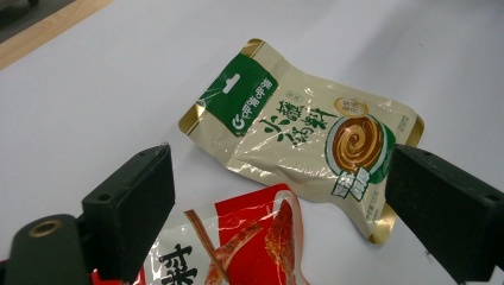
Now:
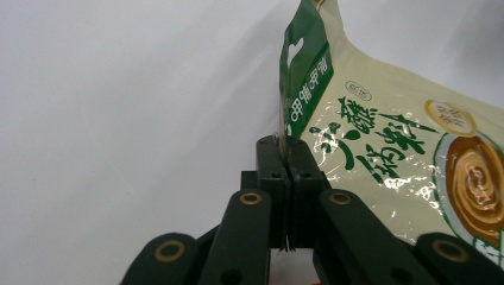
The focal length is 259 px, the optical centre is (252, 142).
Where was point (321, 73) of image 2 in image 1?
[267, 88]
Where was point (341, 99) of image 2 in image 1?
[281, 101]
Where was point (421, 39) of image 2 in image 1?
[344, 60]
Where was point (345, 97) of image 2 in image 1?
[283, 101]
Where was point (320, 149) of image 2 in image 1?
[263, 131]
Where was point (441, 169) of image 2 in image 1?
[332, 136]
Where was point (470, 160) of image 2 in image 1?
[351, 130]
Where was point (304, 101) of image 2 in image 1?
[253, 105]
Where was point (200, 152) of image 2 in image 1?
hidden
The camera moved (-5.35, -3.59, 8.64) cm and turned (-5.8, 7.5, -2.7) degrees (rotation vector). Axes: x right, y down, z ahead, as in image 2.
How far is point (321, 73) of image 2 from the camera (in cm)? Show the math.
Same point in image 1: (267, 88)
Lens distortion: small
With the camera's turn undone = (267, 88) rotated by (5.8, -7.5, 2.7) degrees = (236, 60)
Disparity in x = 236 − 321 = -85 px
Pixels from centre = 236 − 252 = -16 px
Depth = (focal length × move right − pixels from centre × move ahead) ÷ disparity = (259 × (-5.35) − (-16) × 8.64) ÷ (-85) = (-1385.65 − (-138.24)) ÷ (-85) = -1247.41 ÷ (-85) = 14.7 cm
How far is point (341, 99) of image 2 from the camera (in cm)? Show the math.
Same point in image 1: (281, 101)
Lens distortion: small
With the camera's turn undone = (281, 101) rotated by (5.8, -7.5, 2.7) degrees = (250, 75)
Disparity in x = 250 − 341 = -91 px
Pixels from centre = 250 − 252 = -2 px
Depth = (focal length × move right − pixels from centre × move ahead) ÷ disparity = (259 × (-5.35) − (-2) × 8.64) ÷ (-91) = (-1385.65 − (-17.28)) ÷ (-91) = -1368.37 ÷ (-91) = 15.0 cm
